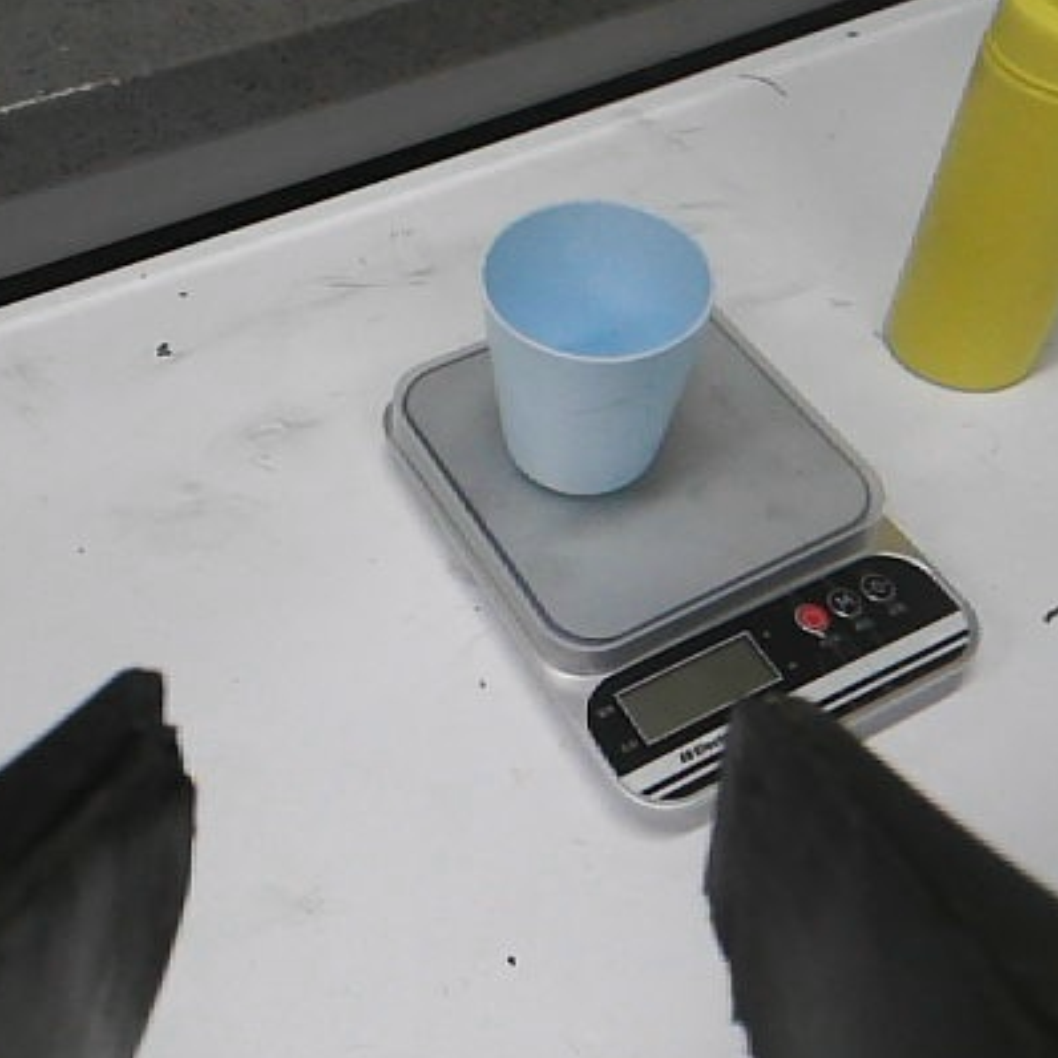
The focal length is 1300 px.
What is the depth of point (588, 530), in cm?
45.4
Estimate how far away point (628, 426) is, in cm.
42.6
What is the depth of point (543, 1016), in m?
0.39
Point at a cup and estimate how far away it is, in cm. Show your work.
Location: (599, 288)
Edges: (596, 203), (596, 493)
Size in the image = 493 - 203 = 290 px
Real size ≈ 9.9 cm
Depth = focal length * real size / size in the image = 1300 * 9.9 / 290 = 44.4 cm
